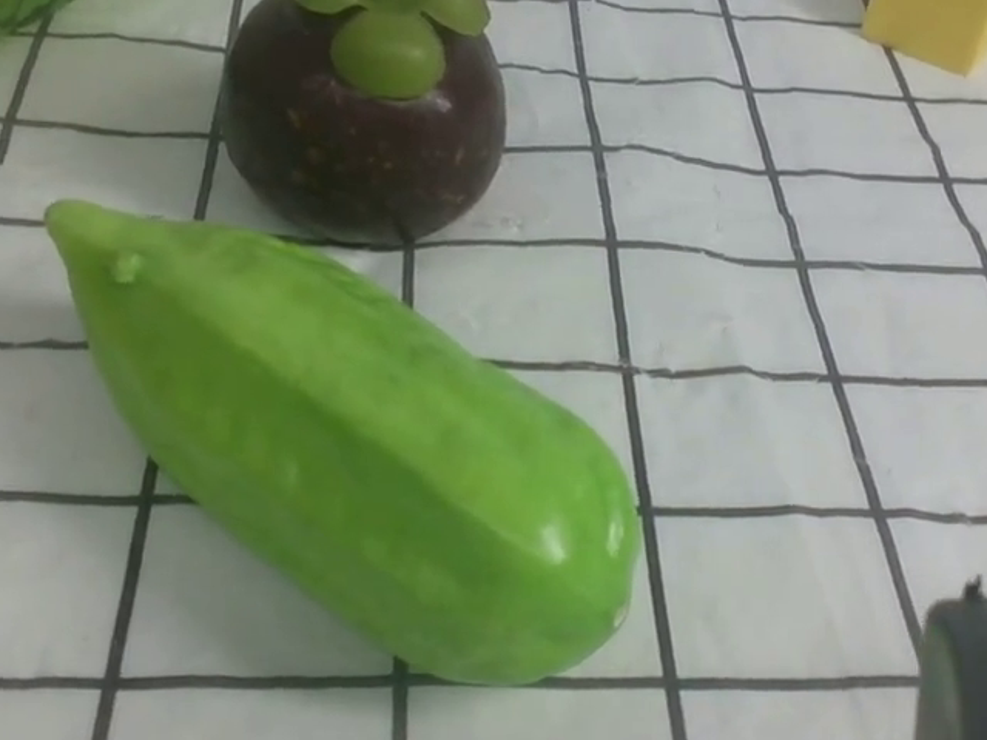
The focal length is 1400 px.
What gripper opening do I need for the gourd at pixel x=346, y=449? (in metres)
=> About 0.050 metres.
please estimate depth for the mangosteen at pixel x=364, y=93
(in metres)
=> About 0.301 metres.
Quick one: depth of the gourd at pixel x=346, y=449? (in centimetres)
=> About 22.4 centimetres.
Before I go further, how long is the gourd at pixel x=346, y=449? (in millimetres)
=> About 121 millimetres.
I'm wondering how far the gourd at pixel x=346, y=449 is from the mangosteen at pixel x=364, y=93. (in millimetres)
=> About 106 millimetres.
